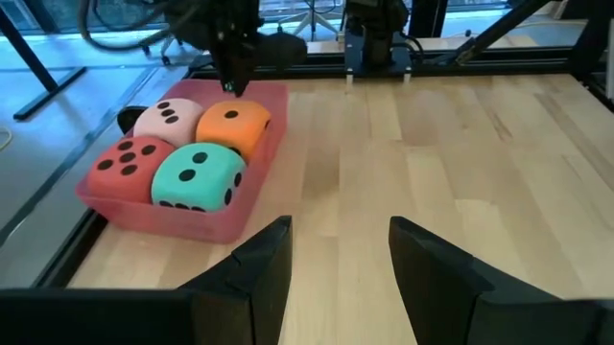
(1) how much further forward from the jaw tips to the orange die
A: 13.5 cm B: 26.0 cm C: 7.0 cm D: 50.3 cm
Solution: B
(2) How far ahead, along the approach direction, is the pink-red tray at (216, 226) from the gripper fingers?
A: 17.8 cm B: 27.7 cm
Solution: A
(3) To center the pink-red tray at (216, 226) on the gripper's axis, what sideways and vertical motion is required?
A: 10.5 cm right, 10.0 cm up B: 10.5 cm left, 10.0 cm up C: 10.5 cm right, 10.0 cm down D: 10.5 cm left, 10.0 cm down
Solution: D
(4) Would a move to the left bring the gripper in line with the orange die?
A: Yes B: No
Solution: A
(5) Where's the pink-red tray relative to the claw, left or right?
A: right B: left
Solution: B
